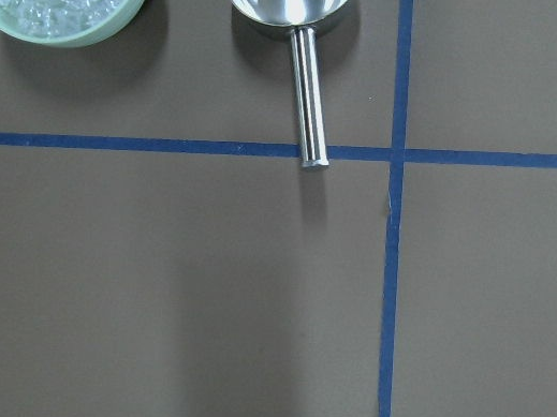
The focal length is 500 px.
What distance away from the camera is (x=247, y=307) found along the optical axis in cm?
37.3

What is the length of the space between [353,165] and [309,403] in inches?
7.08

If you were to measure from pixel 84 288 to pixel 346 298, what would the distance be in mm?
201

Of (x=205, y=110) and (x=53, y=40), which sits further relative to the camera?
(x=205, y=110)

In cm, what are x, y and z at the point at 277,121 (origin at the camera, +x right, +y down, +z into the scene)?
(-0.1, -6.6, 37.5)

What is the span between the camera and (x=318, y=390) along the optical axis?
1.200ft

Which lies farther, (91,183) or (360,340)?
(91,183)

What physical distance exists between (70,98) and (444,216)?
0.986 ft

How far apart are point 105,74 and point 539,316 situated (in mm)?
371

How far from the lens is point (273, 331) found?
14.60 inches

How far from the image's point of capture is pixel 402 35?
0.366 metres

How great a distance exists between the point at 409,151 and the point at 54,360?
0.315m

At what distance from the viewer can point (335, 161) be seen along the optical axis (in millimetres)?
369

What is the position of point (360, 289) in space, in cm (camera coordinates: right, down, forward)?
(6.0, 6.0, 36.5)

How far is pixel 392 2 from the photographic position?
0.368 meters

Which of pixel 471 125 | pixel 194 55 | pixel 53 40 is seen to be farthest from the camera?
pixel 194 55

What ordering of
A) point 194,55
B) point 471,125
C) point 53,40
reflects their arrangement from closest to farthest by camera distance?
point 53,40 < point 471,125 < point 194,55

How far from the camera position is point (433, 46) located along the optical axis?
0.364 meters

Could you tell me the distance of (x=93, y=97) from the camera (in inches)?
15.41

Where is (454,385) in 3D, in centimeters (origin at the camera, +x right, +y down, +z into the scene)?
(12.7, 12.8, 35.5)

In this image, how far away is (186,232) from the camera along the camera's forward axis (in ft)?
1.248

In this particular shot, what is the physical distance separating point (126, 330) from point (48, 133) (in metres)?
0.166
